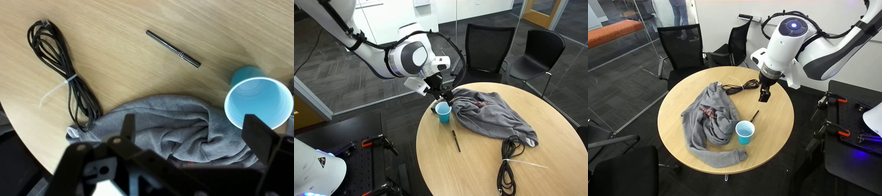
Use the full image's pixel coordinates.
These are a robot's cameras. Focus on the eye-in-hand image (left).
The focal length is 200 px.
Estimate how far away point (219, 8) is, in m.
0.37
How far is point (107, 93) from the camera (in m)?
0.54
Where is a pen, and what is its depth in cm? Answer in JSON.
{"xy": [173, 48], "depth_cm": 42.5}
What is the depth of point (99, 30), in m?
0.46
